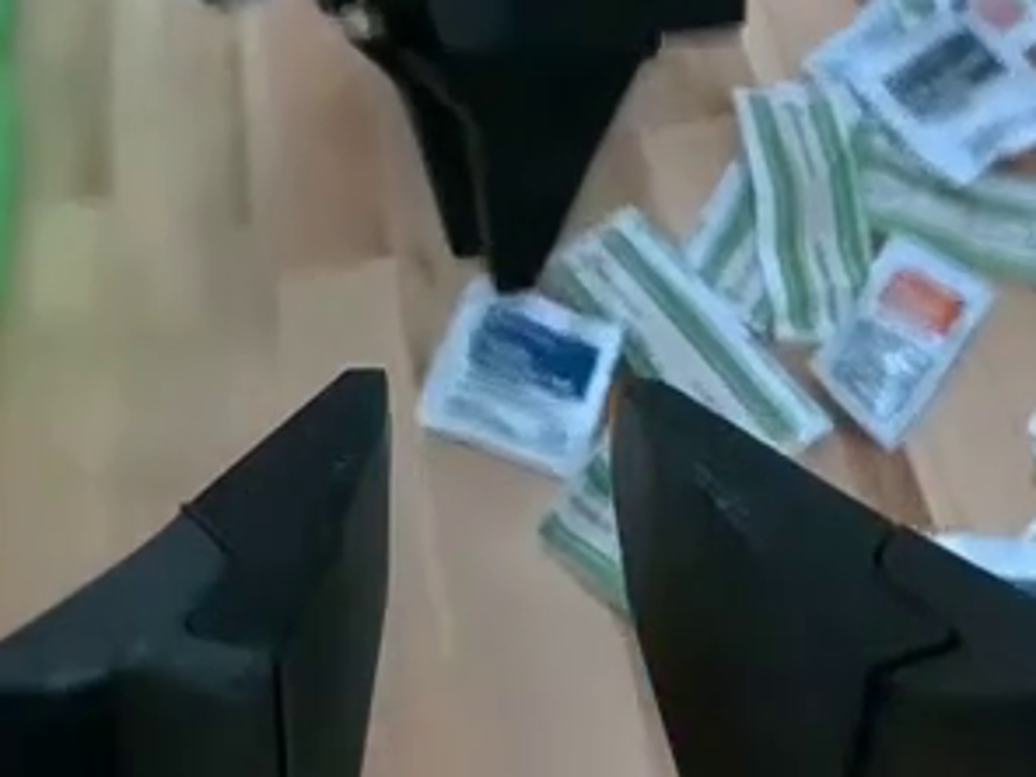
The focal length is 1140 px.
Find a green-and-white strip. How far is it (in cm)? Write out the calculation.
Pixel: (617, 278)
Opposite edges: (581, 238), (792, 449)
Span in the image = √((792 − 581)² + (449 − 238)²) = 298 px
Actual span ≈ 9.1 cm
Depth = focal length × actual span / span in the image = 1140 × 9.1 / 298 = 34.8 cm
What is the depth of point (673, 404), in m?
0.10
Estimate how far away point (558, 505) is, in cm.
31.9
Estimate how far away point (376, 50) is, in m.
0.35
